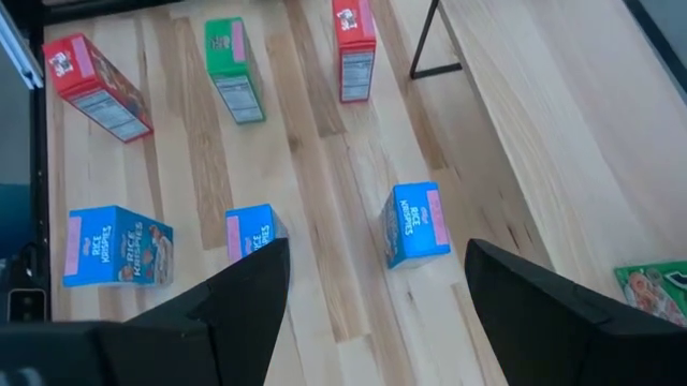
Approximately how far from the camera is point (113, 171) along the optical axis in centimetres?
46.6

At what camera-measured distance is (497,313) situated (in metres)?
0.087

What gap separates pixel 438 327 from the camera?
419 millimetres

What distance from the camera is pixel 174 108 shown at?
49.6 centimetres

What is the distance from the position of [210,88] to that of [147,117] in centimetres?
9.6

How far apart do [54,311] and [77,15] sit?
0.440 m

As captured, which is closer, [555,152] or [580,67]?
[555,152]

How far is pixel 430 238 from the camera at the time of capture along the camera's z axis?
1.070 ft

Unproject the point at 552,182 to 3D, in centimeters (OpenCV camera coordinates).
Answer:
(18.7, -1.1, 31.6)

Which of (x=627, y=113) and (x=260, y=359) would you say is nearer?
(x=260, y=359)

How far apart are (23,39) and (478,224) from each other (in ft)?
2.315

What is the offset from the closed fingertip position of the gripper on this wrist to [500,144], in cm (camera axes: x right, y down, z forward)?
(13.5, -6.7, 22.0)

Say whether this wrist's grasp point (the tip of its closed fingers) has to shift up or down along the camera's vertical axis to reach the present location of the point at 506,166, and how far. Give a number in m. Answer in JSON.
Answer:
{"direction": "up", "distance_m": 0.045}

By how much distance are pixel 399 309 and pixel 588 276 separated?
206 mm

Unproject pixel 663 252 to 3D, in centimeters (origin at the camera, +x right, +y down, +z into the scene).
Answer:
(27.4, 5.0, 29.8)

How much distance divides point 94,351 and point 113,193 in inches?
20.05

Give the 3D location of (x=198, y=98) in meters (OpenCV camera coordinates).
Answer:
(-0.218, -0.141, 0.502)

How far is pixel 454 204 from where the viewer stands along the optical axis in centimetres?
46.5

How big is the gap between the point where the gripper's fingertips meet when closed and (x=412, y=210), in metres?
0.230

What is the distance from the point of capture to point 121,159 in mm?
471

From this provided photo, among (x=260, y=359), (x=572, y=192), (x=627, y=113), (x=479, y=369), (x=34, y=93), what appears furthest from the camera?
(x=34, y=93)

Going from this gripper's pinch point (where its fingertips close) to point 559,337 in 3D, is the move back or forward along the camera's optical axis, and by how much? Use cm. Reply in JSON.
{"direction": "back", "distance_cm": 4.4}

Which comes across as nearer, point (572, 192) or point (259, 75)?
point (572, 192)

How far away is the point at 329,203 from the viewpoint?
18.15 inches

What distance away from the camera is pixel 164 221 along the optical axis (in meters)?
0.448

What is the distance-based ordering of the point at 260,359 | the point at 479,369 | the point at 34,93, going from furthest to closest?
1. the point at 34,93
2. the point at 479,369
3. the point at 260,359

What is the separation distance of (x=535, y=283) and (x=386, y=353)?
1.231 ft
